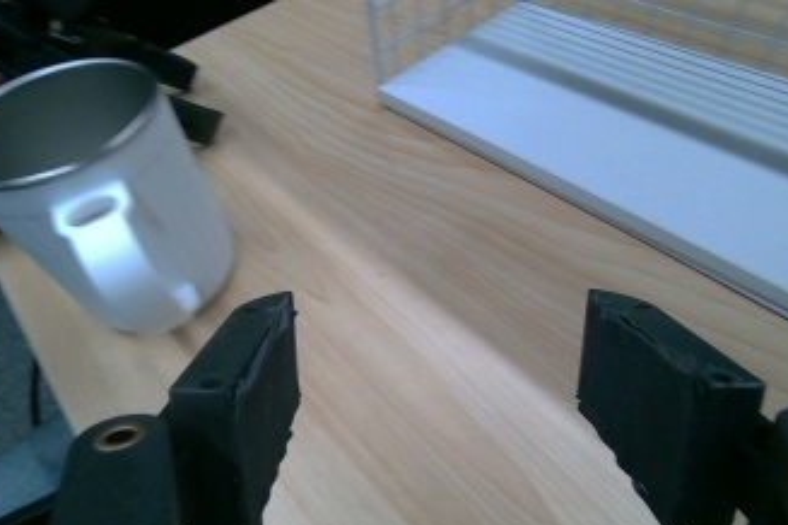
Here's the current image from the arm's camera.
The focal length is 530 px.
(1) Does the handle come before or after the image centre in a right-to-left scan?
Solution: after
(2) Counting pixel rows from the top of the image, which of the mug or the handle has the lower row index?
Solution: the mug
